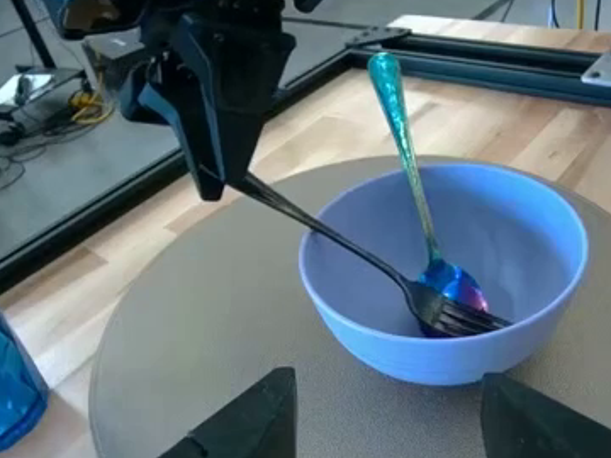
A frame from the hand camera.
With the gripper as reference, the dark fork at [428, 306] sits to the right.
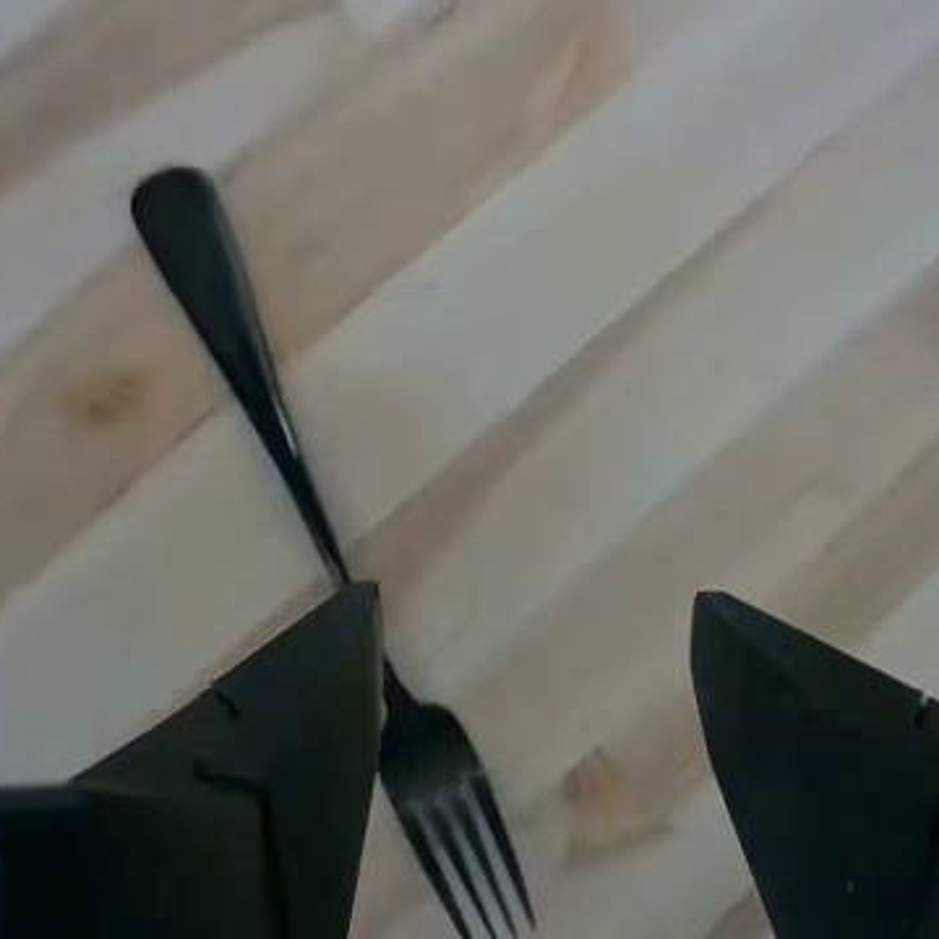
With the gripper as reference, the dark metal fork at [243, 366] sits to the left.
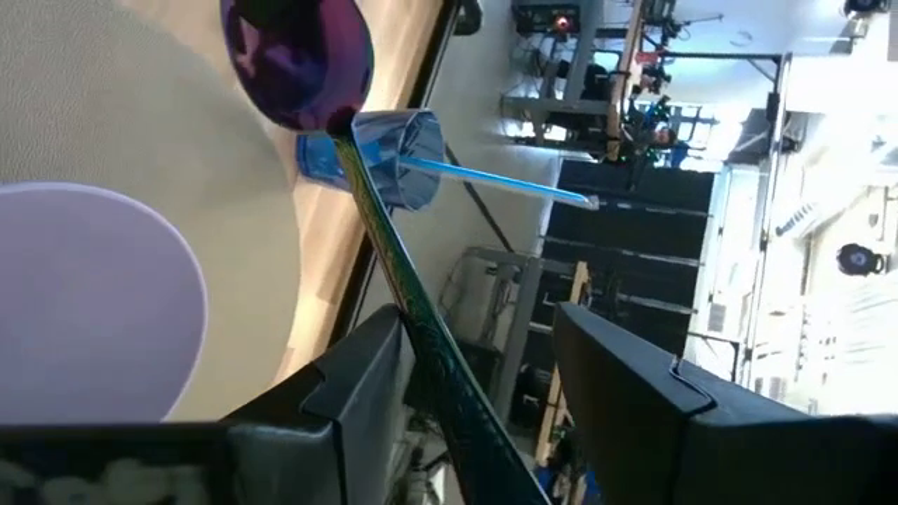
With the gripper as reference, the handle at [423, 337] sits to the left.
